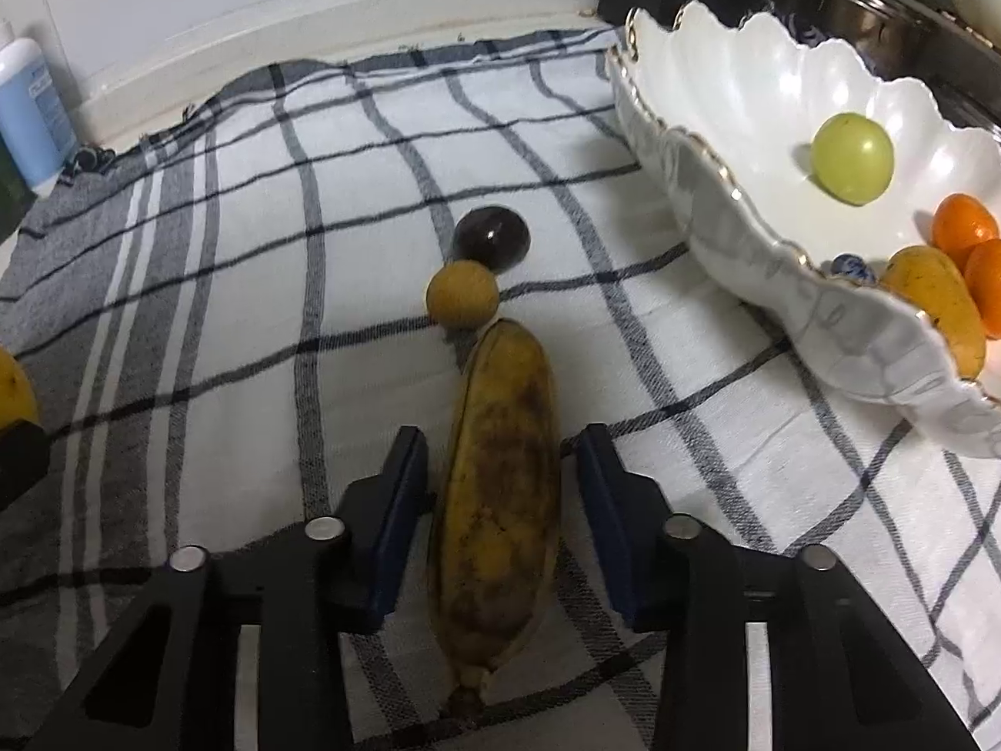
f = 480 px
After swapping the green fruit @ (852, 158) with the small yellow round fruit @ (462, 296), is the green fruit @ (852, 158) on the left or right side of the small yellow round fruit @ (462, 296), as seen by the camera? left
To start with the leftmost of the two items in the image, which should the arm pick up, the dark round fruit @ (492, 238) or the green fruit @ (852, 158)? the dark round fruit
Would tapping the white scalloped bowl @ (749, 215) from the right move it closer to the middle of the image? yes
